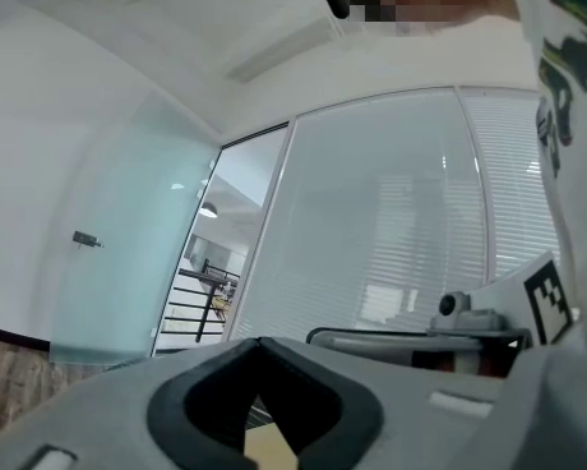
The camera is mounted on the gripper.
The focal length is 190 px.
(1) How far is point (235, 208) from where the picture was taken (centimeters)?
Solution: 269.3
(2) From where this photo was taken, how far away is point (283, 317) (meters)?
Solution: 0.891
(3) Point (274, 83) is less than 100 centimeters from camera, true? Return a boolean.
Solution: False
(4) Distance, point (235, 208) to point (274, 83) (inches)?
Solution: 66.7
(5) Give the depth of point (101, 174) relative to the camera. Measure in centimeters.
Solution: 97.2
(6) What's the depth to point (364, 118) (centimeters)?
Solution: 109.5
